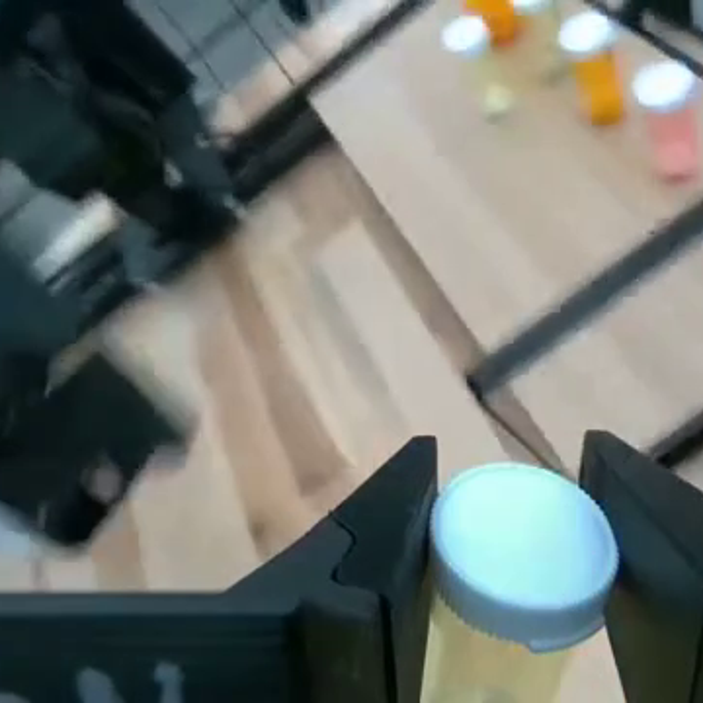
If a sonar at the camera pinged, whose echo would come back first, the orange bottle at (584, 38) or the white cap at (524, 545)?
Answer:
The white cap.
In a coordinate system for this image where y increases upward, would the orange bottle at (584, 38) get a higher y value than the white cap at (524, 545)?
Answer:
Yes.
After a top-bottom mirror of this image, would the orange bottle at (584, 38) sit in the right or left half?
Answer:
Right.
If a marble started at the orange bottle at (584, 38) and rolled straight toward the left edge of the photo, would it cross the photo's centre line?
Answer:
Yes.
